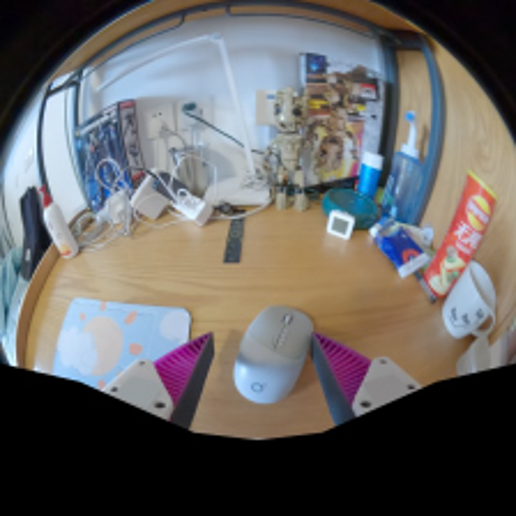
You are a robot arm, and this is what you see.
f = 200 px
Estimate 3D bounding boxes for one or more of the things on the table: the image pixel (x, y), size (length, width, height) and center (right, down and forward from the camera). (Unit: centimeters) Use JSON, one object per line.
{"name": "white computer mouse", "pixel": [275, 346], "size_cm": [10.1, 6.1, 4.0], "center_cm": [1.5, 9.5, 18.1]}

